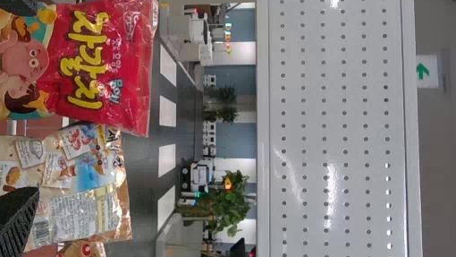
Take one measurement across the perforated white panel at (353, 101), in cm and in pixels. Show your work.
Actual span ≈ 19.2 cm
Opposite edges: (258, 102), (417, 101)
Span in the image = sqrt((417 - 258)^2 + (102 - 101)^2) = 159 px
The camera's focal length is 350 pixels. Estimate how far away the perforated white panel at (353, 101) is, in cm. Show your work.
Distance from the camera = focal length * actual span / span in the image = 350 * 19.2 / 159 = 42.3 cm
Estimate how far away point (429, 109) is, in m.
2.24
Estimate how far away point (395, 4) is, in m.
0.44
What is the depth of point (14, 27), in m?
0.41
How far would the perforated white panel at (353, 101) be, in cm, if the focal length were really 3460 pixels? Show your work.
Distance from the camera = focal length * actual span / span in the image = 3460 * 19.2 / 159 = 417.8 cm
